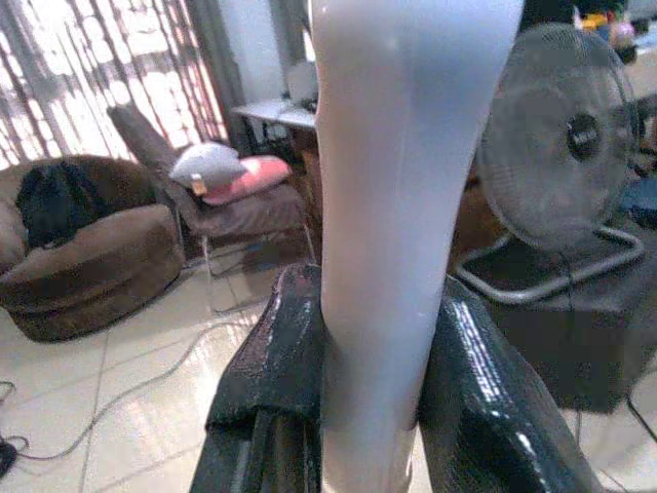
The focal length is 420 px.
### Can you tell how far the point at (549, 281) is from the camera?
86.5 cm.

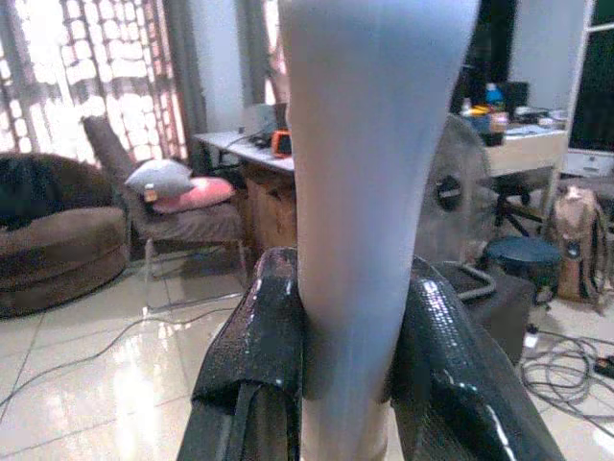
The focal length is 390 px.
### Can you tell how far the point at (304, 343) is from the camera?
7.5 cm.

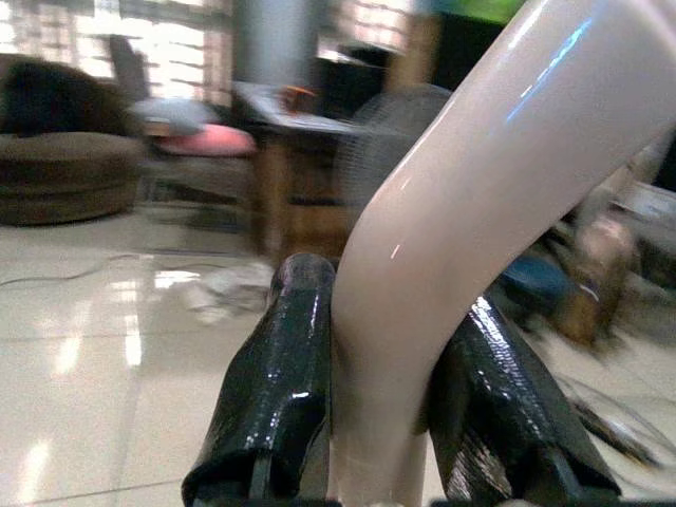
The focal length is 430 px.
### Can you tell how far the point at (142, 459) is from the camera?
91.1 cm.

